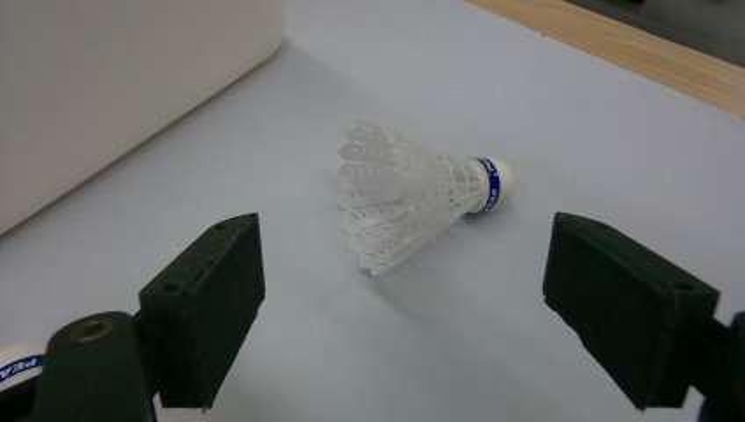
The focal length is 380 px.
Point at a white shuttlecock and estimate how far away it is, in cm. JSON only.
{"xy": [383, 218], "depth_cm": 17.8}
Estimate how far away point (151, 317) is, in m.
0.064
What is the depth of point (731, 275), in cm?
17.5
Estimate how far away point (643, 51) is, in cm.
29.8
